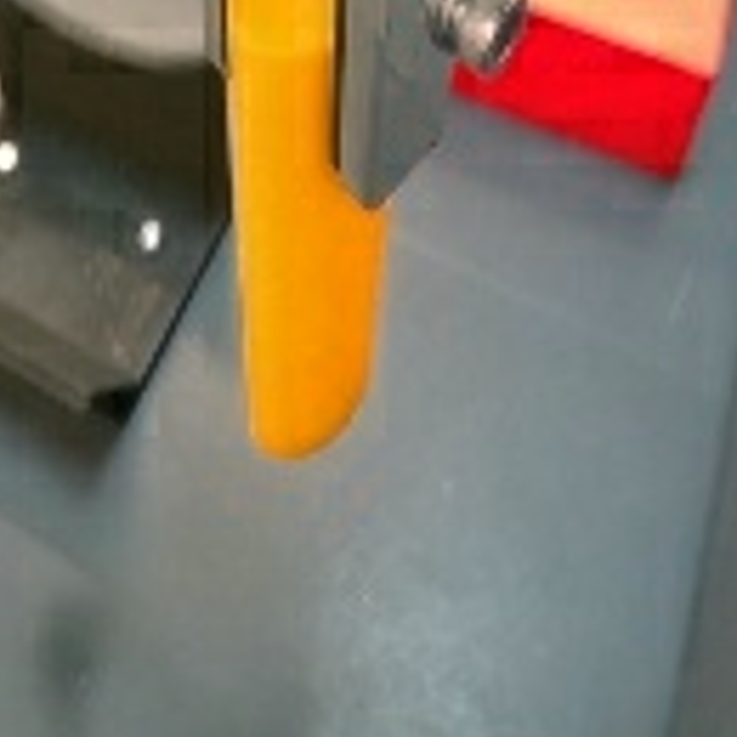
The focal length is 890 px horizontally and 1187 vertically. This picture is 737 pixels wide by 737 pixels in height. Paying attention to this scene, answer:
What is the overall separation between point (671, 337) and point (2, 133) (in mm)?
298

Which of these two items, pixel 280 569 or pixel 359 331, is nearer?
pixel 359 331

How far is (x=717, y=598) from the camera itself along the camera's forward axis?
31.6 cm

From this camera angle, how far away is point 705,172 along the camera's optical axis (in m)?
0.414

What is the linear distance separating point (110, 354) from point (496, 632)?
0.163 m

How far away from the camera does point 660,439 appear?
353 millimetres

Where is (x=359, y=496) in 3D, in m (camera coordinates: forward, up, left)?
(0.334, -0.035, 0.004)

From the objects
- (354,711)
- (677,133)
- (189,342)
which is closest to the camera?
(354,711)

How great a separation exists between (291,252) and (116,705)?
0.595 ft

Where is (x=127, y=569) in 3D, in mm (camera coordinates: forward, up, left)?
(315, -54, 86)

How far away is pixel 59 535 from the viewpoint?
1.041 ft

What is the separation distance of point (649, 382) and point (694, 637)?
80 millimetres

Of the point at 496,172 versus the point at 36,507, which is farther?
the point at 496,172

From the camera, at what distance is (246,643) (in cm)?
30.8

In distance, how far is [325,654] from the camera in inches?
12.15

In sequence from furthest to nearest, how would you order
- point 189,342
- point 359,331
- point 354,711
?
point 189,342
point 354,711
point 359,331

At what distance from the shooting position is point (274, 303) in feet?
0.562

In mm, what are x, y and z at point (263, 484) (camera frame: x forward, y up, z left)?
(333, -32, 40)

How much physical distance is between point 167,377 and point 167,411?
0.012m

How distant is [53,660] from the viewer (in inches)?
11.78

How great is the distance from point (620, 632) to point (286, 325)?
19.3 centimetres

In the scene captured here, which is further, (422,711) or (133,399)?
(133,399)

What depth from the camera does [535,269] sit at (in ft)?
1.257
